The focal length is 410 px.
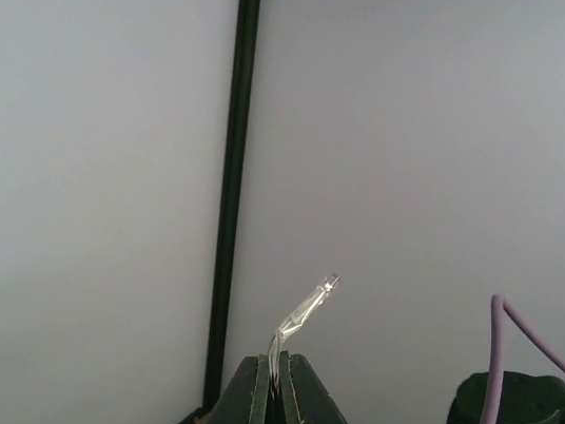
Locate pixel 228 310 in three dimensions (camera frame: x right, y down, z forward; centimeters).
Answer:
(-11.9, 21.6, 89.5)

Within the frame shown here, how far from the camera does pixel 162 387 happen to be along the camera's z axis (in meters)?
0.792

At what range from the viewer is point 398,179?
68.3cm

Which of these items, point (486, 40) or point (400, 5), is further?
point (400, 5)

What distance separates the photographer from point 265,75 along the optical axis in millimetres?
788

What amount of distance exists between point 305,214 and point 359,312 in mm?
205

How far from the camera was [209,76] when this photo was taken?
28.87 inches

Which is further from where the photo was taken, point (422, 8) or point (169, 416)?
point (169, 416)

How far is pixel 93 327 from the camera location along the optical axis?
615mm

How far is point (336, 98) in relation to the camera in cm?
72.2

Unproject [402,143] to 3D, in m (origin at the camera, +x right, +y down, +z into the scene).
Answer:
(0.193, -0.109, 0.675)

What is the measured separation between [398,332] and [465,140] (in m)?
0.334

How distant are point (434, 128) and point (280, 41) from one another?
0.321 meters

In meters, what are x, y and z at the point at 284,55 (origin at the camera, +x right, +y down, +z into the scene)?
(0.003, -0.285, 0.764)

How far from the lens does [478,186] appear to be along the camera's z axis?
0.625 m

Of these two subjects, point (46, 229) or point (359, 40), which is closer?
point (46, 229)

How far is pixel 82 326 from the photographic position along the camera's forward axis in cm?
59.8

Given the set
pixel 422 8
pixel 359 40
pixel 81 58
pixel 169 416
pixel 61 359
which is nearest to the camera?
pixel 81 58

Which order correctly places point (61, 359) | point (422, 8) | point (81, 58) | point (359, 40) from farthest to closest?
1. point (359, 40)
2. point (422, 8)
3. point (61, 359)
4. point (81, 58)

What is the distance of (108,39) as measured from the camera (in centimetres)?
54.6

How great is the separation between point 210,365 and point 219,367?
0.023 meters

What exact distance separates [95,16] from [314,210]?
1.492 ft

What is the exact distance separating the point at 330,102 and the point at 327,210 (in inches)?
7.42
